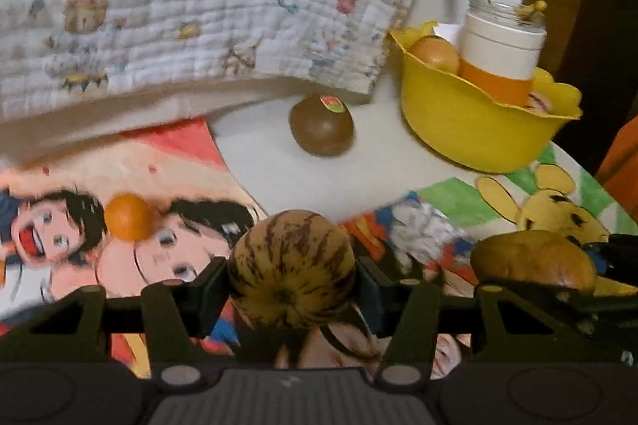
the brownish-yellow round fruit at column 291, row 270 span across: 1.9 in
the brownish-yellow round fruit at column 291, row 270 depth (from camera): 5.2 in
